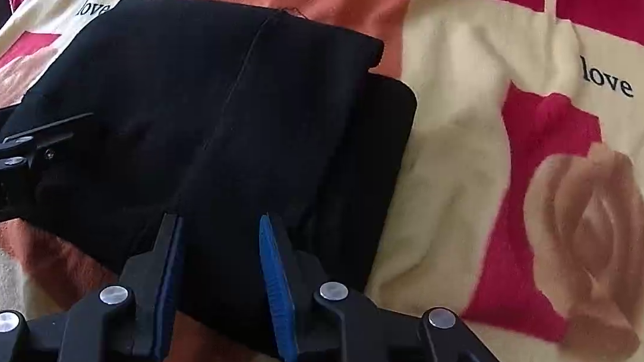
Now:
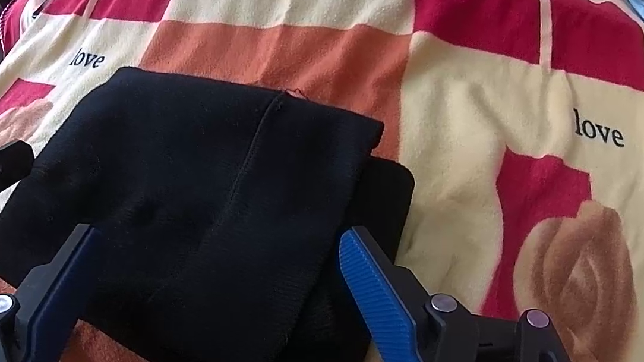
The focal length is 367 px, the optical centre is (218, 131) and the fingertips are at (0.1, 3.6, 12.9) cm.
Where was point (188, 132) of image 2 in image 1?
[182, 48]
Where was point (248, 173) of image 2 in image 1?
[242, 86]
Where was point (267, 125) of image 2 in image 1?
[262, 40]
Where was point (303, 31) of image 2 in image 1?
out of view
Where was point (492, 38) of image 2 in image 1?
out of view
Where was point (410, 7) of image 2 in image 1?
out of view
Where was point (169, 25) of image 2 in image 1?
out of view
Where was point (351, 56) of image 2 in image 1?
out of view
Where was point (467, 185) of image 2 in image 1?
[473, 112]
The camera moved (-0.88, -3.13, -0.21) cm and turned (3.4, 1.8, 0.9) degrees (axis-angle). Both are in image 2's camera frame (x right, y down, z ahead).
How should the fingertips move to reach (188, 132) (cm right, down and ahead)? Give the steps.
In image 1: (182, 48)
Lens distortion: small
Without the rotation = (182, 48) rotated by (-3.4, -1.8, -0.9) degrees = (170, 71)
Disparity in y = 71 - 132 = -61 px
Pixels from centre = 71 - 131 = -60 px
Depth = (focal length · move down - pixels from centre · move ahead) / disparity = (367 · (-3.13) - (-60) · (-0.21)) / (-61) = (-1148.71 - 12.6) / (-61) = -1161.31 / (-61) = 19.0 cm
Right of the camera = (x - centre x) · depth / focal length = (188 - 218) · 19.0 / 367 = -1.6 cm
Down from the camera = (y - centre y) · depth / focal length = (132 - 131) · 19.0 / 367 = 0.1 cm
From the fingertips = (right, down, depth) - fingertips = (-1.6, 0.1, 19.0) - (0.1, 3.6, 12.9) = (-1.7, -3.5, 6.1) cm
Between the fingers? no
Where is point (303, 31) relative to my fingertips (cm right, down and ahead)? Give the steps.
In image 1: out of view, so can't triangulate
Depth by eye ≈ 28.7 cm
Right of the camera ≈ 7.0 cm
Down from the camera ≈ -8.2 cm
From the fingertips = (right, down, depth) - fingertips = (7.0, -8.2, 28.7) - (0.1, 3.6, 12.9) = (6.9, -11.8, 15.8) cm
Between the fingers? no
